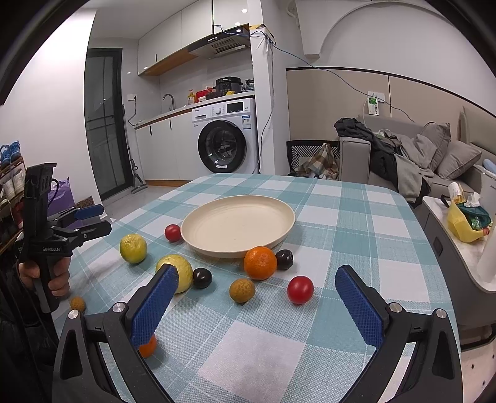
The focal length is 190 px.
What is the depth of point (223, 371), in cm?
12.1
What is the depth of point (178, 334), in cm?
15.5
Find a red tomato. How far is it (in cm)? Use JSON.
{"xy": [299, 290], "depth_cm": 17.9}
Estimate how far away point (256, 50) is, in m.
1.365
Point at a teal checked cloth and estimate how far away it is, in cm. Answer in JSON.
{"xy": [341, 217], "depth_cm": 35.3}
